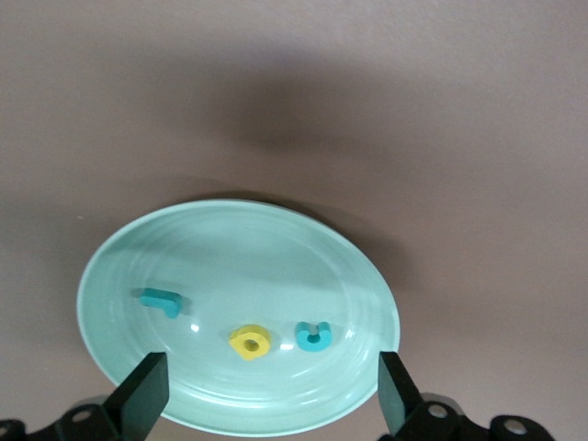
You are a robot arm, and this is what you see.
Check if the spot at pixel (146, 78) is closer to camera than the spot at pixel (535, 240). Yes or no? Yes
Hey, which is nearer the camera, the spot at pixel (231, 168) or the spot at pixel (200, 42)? Looks like the spot at pixel (200, 42).
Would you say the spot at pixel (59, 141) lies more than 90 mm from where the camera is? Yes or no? Yes
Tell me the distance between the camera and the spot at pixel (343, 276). Close to 219 mm.
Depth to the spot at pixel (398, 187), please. The depth is 198 mm.
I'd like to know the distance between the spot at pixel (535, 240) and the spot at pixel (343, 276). Looks like 117 mm.
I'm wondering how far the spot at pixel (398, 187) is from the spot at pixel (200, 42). The distance is about 124 mm.
